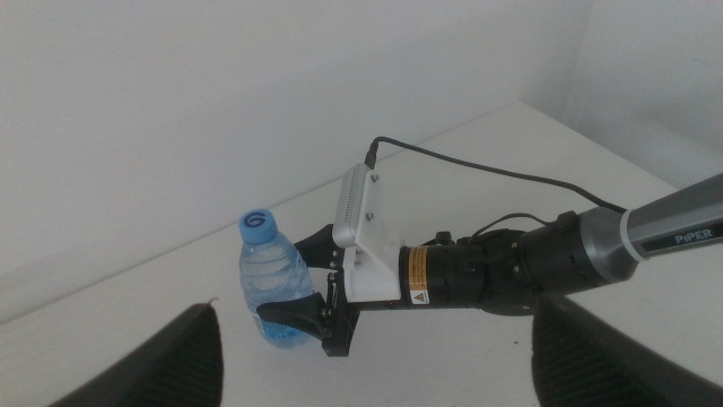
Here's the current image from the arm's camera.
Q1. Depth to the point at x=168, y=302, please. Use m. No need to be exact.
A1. About 0.59 m.

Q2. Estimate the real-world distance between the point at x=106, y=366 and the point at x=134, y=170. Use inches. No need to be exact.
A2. About 8 in.

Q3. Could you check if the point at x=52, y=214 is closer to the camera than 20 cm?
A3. No.

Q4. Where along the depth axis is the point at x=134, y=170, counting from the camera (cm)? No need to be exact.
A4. About 56 cm.

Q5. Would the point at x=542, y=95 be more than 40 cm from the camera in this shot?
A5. Yes.

